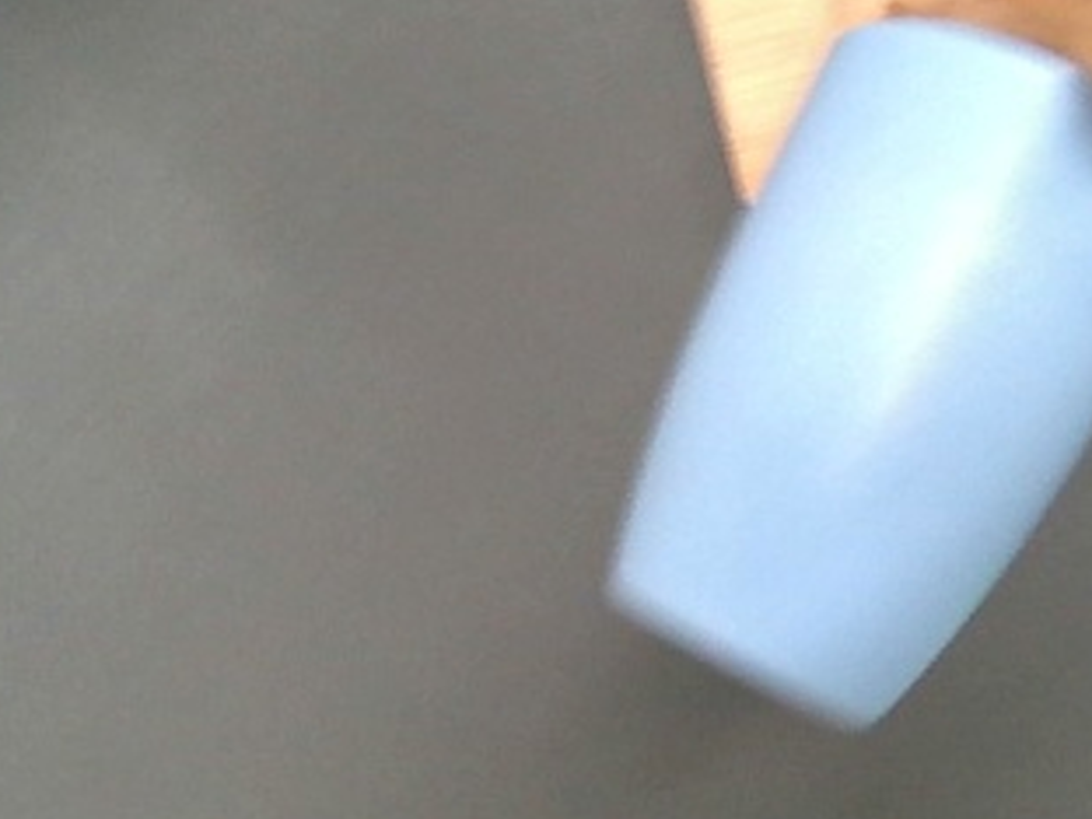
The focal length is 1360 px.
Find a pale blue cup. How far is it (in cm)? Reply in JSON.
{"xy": [960, 260], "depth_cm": 21.3}
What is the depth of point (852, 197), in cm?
22.3
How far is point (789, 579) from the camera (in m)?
0.216
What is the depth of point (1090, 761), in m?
0.603
